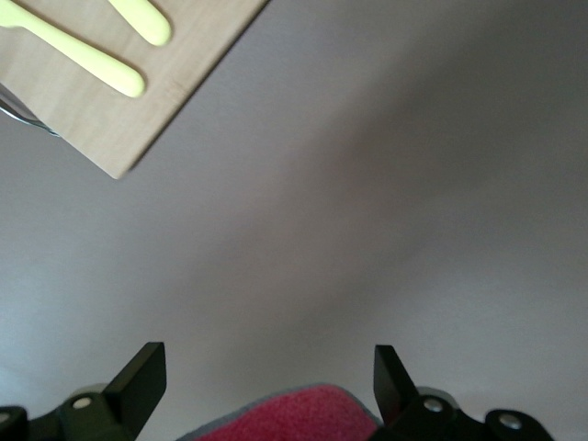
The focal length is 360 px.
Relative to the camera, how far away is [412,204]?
0.326 m

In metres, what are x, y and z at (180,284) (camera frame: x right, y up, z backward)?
(-0.131, -0.070, -0.401)

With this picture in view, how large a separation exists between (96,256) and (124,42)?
0.767 feet

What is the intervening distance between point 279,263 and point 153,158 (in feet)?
0.524

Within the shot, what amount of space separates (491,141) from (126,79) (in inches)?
11.65

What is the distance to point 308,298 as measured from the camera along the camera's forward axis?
39.4 cm

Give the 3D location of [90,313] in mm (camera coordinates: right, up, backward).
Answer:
(-257, -115, -440)

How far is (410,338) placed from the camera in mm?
411

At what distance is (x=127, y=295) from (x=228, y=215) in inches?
6.96

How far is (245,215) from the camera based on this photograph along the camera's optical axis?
13.69 inches

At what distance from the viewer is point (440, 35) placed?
0.257 metres

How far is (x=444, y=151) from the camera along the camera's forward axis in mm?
299

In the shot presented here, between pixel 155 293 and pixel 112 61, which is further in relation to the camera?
pixel 155 293

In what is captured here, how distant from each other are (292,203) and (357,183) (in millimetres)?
63

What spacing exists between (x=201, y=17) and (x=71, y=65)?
0.114 metres

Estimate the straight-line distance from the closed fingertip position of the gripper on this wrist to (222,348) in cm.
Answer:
31.5

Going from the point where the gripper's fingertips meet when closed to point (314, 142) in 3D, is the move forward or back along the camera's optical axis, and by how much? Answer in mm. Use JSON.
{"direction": "forward", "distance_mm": 142}

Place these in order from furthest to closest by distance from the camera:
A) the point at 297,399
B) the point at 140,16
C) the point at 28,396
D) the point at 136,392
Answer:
the point at 28,396 > the point at 140,16 > the point at 297,399 > the point at 136,392

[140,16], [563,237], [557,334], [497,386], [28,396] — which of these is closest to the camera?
[140,16]

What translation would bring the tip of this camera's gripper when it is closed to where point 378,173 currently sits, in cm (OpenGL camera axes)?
(8.3, 10.3, -15.0)

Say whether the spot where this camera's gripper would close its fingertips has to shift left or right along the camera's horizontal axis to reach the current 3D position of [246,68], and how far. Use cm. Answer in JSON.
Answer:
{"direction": "left", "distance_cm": 2.8}

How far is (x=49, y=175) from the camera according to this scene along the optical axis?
34.5 centimetres

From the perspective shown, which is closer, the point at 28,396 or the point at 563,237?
the point at 563,237

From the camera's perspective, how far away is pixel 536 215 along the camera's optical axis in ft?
1.050

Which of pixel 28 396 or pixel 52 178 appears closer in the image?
pixel 52 178

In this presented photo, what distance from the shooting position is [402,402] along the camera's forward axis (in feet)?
0.368

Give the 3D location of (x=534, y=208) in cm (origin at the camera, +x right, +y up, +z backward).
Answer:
(21.4, 1.3, -31.7)
